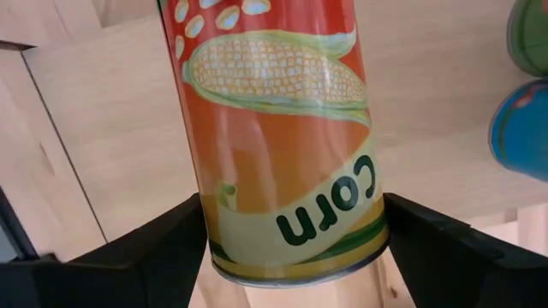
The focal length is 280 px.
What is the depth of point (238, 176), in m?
0.077
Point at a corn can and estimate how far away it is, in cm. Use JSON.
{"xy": [278, 138], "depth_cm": 7.4}
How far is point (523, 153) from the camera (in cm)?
17.5
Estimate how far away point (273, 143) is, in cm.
7.4
